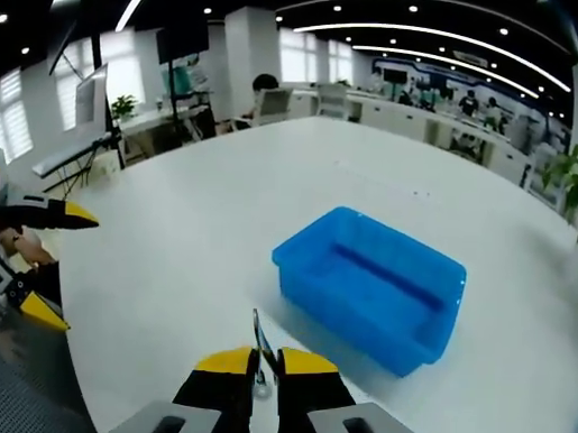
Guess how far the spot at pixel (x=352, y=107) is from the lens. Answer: It's 106.8 in away.
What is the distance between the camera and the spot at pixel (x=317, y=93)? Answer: Its depth is about 111.4 in.
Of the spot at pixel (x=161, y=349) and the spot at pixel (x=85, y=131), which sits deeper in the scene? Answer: The spot at pixel (x=85, y=131) is further.
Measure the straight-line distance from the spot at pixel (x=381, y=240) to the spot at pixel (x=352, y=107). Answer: My estimate is 115.3 in.
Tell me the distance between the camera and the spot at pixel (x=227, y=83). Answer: That's 167.4 in.
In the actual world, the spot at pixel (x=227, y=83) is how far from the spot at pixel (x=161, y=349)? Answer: Roughly 201.8 in.
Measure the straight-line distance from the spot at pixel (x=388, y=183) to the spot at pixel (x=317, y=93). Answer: About 111.4 in apart.
